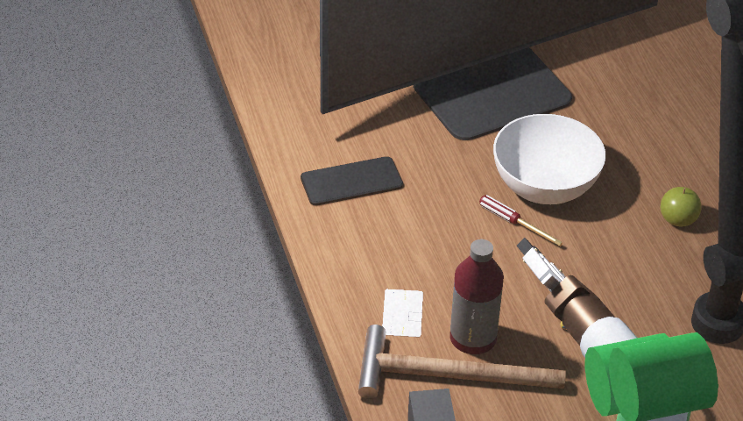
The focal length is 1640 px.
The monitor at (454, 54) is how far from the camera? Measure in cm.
254 centimetres.

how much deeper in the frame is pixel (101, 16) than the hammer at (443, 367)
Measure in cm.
164 centimetres.

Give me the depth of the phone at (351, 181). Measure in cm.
248 centimetres.

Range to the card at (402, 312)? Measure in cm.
230 centimetres.

